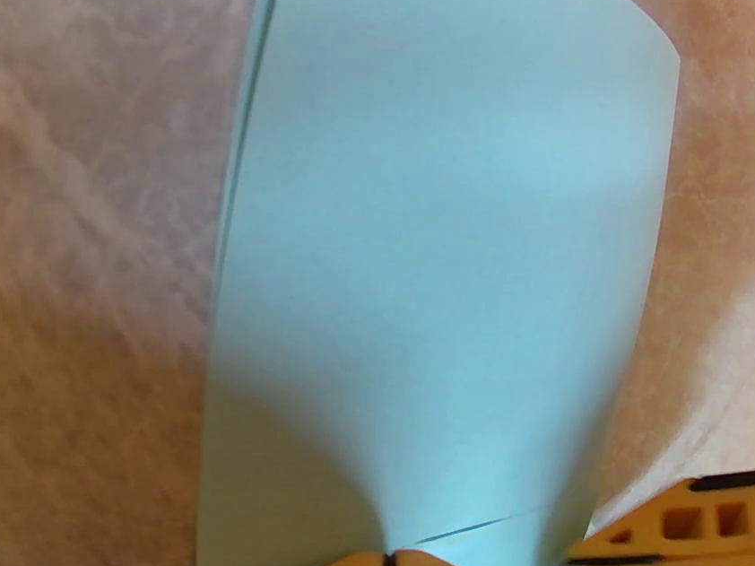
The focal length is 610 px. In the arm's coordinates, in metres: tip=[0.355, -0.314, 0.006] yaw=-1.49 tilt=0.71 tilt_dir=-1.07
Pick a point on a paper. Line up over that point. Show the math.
Paper: at (448, 188)
Spot straight below the gripper: (335, 544)
Offset right in the image ≈ 0.015 m
Offset up in the image ≈ 0.057 m
Image right, in the arm's axes = (cos(yaw), sin(yaw)) = (cos(-1.49), sin(-1.49)) = (0.081, -0.997)
Image up, in the arm's axes = (-sin(yaw), cos(yaw)) = (0.997, 0.081)
Move = offset right × image right + offset up × image up = 0.015 × (0.081, -0.997) + 0.057 × (0.997, 0.081) = (0.058, -0.010) m
Target = tip + move = (0.355, -0.314) + (0.058, -0.010) = (0.413, -0.324) m
Distance to move = √(0.058² + (-0.010)²) = 0.059 m
Already lined up (within 0.02 m)? 0.059 ≥ 0.02, so no
